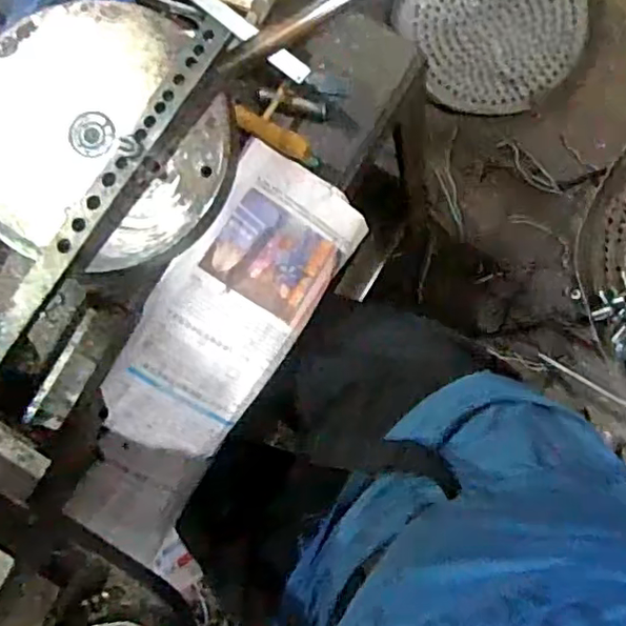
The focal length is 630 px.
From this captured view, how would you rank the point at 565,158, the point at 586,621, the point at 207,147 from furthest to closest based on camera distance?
the point at 565,158
the point at 207,147
the point at 586,621

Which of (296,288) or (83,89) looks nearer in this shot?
(83,89)

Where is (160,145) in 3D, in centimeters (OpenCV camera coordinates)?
(-10.3, -11.5, 46.3)

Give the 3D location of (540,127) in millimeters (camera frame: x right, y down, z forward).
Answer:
(475, -384, 1275)

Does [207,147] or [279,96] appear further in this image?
[279,96]

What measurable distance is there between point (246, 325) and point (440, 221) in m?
0.811

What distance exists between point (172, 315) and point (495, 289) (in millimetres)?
859

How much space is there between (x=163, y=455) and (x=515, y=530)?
32.9cm

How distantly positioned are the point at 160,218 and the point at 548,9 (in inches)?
44.71

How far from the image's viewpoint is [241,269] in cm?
56.6

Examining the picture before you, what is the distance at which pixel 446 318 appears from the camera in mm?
1281

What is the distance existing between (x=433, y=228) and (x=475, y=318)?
0.667 feet

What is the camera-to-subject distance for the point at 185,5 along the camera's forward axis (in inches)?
23.89

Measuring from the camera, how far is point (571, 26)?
1252mm

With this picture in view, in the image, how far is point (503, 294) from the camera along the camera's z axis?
1.263 m

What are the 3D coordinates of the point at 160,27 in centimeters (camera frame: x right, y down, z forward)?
(-10.5, -20.2, 47.9)

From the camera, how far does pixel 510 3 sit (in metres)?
1.290

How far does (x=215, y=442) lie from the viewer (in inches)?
23.17

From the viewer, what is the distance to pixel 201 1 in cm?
57.9

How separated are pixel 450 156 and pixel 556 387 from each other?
530 mm

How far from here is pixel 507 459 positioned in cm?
50.3

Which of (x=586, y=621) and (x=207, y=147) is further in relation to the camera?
(x=207, y=147)

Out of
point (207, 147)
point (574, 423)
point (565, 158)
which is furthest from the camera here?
point (565, 158)
